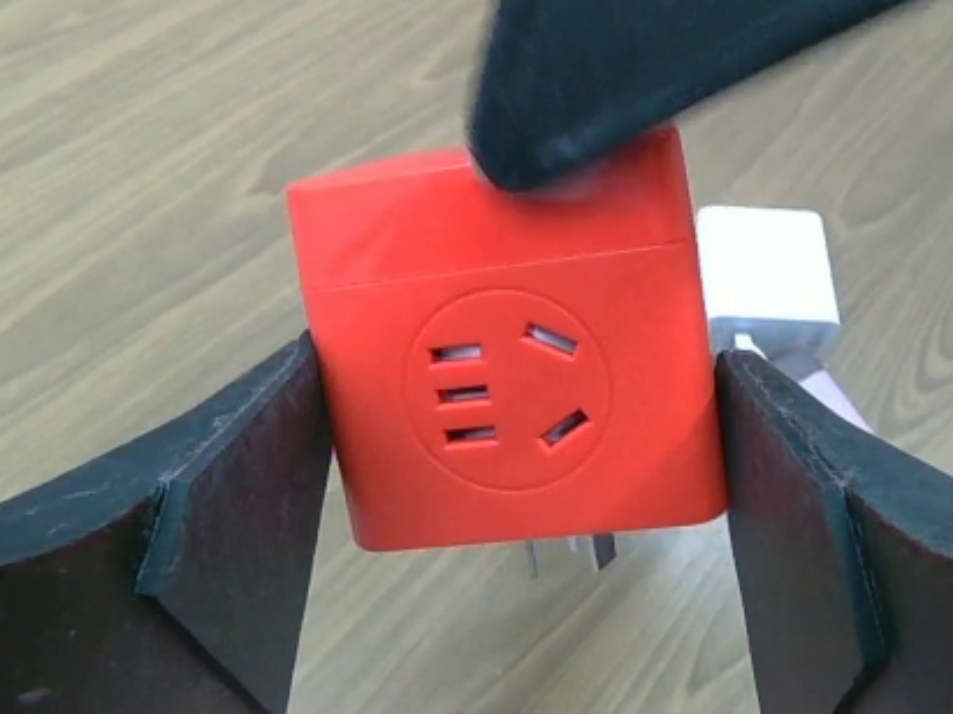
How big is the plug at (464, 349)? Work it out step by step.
Real size ≈ 5.6 cm
Edge pixels: (324, 367), (704, 320)
Size in the image = √((704 - 324)² + (367 - 320)²) = 383 px
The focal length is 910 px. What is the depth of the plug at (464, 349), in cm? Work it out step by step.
Depth = focal length · real size / size in the image = 910 · 5.6 / 383 = 13.3 cm
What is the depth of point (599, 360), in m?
0.13
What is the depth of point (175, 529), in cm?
8.7
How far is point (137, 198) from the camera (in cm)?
41.3
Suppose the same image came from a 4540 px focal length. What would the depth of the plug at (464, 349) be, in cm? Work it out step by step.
Depth = focal length · real size / size in the image = 4540 · 5.6 / 383 = 66.4 cm
